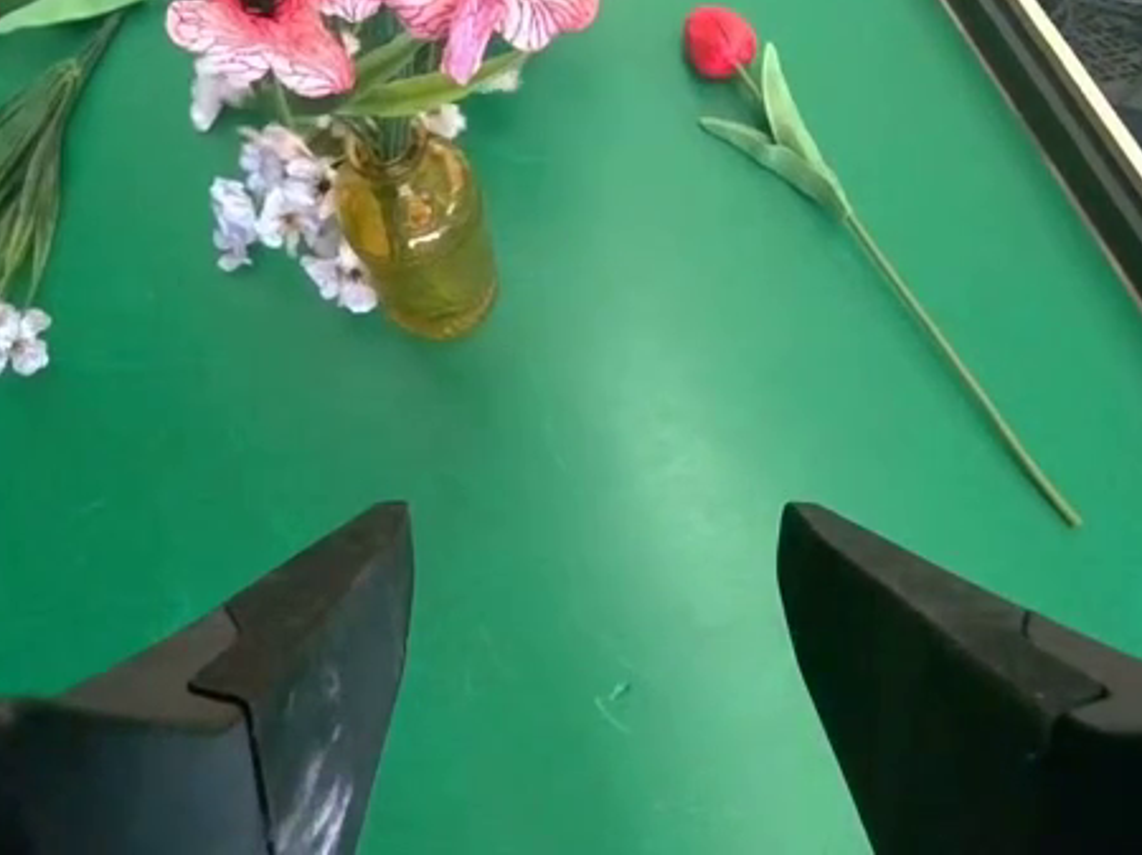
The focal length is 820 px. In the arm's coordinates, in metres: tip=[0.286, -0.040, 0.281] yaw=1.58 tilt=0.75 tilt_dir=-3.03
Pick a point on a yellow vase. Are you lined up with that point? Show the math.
Yellow vase: at (407, 196)
Going straight down, the gripper lands at: (606, 681)
Offset right in the picture ≈ -0.075 m
Offset up in the picture ≈ 0.184 m
Picture right, in the arm's axes = (cos(yaw), sin(yaw)) = (cos(1.58), sin(1.58)) = (-0.009, 1.000)
Picture up, in the arm's axes = (-sin(yaw), cos(yaw)) = (-1.000, -0.009)
Move = offset right · picture right + offset up · picture up = -0.075 · (-0.009, 1.000) + 0.184 · (-1.000, -0.009) = (-0.183, -0.077) m
New position = tip + move = (0.286, -0.040) + (-0.183, -0.077) = (0.103, -0.117) m
Length of the move = √((-0.183)² + (-0.077)²) = 0.199 m
Lined up (within 0.02 m)? 0.199 ≥ 0.02, so no
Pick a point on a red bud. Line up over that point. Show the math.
Red bud: at (719, 31)
Going straight down, the gripper lands at: (606, 681)
Offset right in the picture ≈ 0.074 m
Offset up in the picture ≈ 0.339 m
Picture right, in the arm's axes = (cos(yaw), sin(yaw)) = (cos(1.58), sin(1.58)) = (-0.009, 1.000)
Picture up, in the arm's axes = (-sin(yaw), cos(yaw)) = (-1.000, -0.009)
Move = offset right · picture right + offset up · picture up = 0.074 · (-0.009, 1.000) + 0.339 · (-1.000, -0.009) = (-0.340, 0.071) m
New position = tip + move = (0.286, -0.040) + (-0.340, 0.071) = (-0.054, 0.031) m
Length of the move = √((-0.340)² + 0.071²) = 0.347 m
Already lined up (within 0.02 m)? 0.347 ≥ 0.02, so no
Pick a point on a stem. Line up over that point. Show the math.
Stem: at (859, 232)
Going straight down, the gripper lands at: (606, 681)
Offset right in the picture ≈ 0.140 m
Offset up in the picture ≈ 0.223 m
Picture right, in the arm's axes = (cos(yaw), sin(yaw)) = (cos(1.58), sin(1.58)) = (-0.009, 1.000)
Picture up, in the arm's axes = (-sin(yaw), cos(yaw)) = (-1.000, -0.009)
Move = offset right · picture right + offset up · picture up = 0.140 · (-0.009, 1.000) + 0.223 · (-1.000, -0.009) = (-0.224, 0.138) m
New position = tip + move = (0.286, -0.040) + (-0.224, 0.138) = (0.062, 0.098) m
Length of the move = √((-0.224)² + 0.138²) = 0.263 m
Already lined up (within 0.02 m)? 0.263 ≥ 0.02, so no
